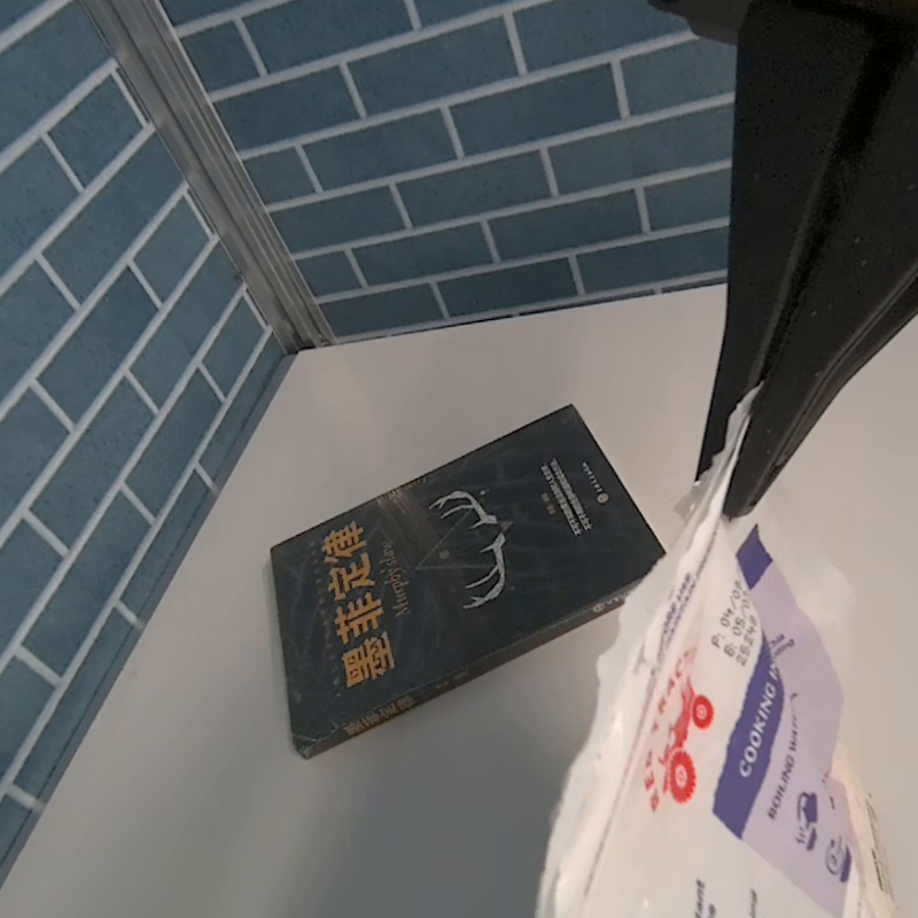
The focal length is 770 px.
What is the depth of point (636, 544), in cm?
39.7
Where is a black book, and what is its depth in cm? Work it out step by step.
Pixel: (497, 551)
Opposite edges: (284, 655), (625, 491)
Size in the image = √((625 − 284)² + (655 − 491)²) = 378 px
Actual size ≈ 20.5 cm
Distance from the camera = focal length × actual size ÷ size in the image = 770 × 20.5 ÷ 378 = 41.8 cm
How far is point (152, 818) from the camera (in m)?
0.397
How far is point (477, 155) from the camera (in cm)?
56.2
